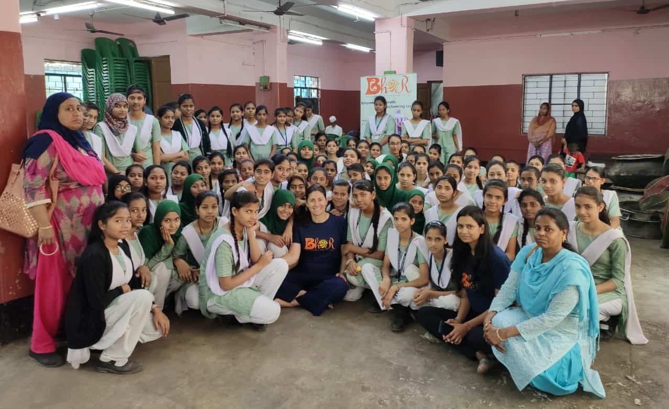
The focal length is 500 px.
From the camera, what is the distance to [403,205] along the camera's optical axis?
3.67 meters

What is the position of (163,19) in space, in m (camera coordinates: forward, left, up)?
(9.55, 3.25, 3.51)

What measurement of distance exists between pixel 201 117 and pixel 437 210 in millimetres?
3953

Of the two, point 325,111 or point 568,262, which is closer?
point 568,262

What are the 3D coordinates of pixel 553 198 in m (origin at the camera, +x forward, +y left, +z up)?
(4.05, -1.77, 0.05)

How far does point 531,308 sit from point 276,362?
1.51 m

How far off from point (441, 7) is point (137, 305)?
289 inches

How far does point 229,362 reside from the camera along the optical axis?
306 cm

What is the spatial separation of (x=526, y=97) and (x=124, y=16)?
8.47 metres

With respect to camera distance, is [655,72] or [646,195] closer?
[646,195]

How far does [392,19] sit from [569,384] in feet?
24.4

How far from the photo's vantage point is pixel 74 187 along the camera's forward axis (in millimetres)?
3156

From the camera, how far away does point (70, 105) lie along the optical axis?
9.98 feet

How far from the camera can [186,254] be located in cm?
375

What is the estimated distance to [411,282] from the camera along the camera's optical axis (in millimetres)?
3623

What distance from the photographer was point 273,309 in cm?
346

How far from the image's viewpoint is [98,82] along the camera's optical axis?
10.5 meters

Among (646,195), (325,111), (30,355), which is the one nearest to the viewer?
(30,355)

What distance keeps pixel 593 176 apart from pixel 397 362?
2633 mm

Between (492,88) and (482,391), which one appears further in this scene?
(492,88)

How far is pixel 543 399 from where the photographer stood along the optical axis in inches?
104

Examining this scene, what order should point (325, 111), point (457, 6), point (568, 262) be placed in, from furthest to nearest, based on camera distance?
1. point (325, 111)
2. point (457, 6)
3. point (568, 262)

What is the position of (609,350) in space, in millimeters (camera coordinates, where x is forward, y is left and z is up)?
(3197, -1749, -925)
